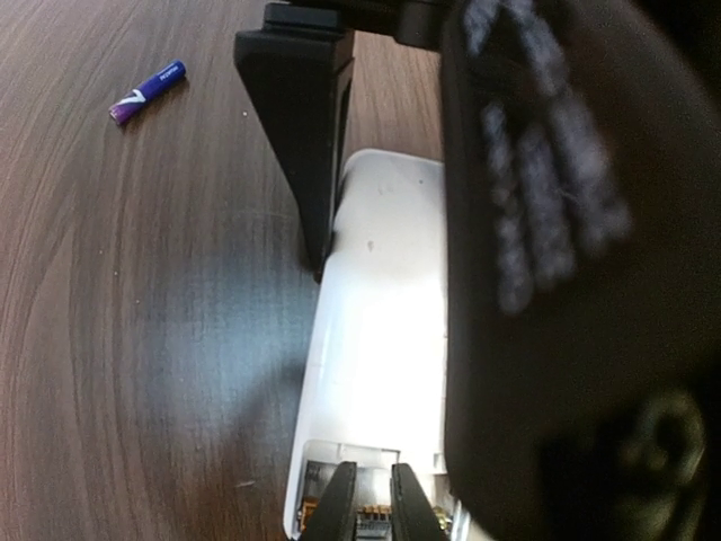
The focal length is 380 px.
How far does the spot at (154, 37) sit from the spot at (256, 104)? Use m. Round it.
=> 0.18 meters
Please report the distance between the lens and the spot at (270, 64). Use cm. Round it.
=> 6 centimeters
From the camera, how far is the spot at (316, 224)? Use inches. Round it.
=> 4 inches
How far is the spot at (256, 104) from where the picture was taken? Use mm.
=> 71 millimeters
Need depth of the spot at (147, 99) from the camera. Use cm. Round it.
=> 14 centimeters
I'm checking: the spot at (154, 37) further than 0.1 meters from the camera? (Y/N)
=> Y
